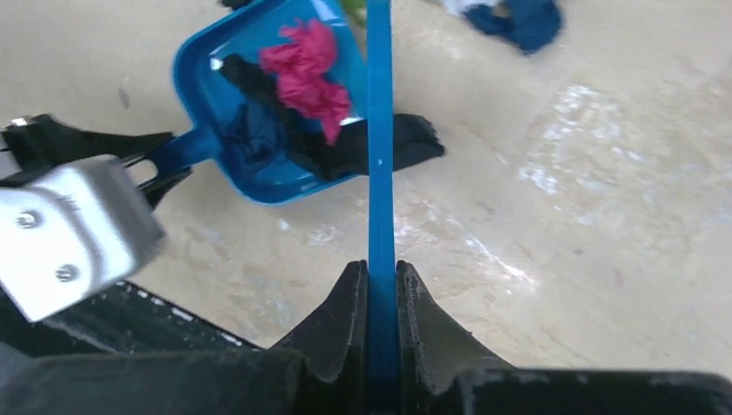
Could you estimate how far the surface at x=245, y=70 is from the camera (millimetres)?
~283mm

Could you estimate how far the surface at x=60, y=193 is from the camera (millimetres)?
~153mm

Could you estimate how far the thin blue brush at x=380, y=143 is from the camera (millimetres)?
~120mm

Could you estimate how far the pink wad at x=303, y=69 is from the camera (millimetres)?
~287mm

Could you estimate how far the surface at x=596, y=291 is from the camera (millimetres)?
~340mm

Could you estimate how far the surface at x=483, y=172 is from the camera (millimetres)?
~331mm

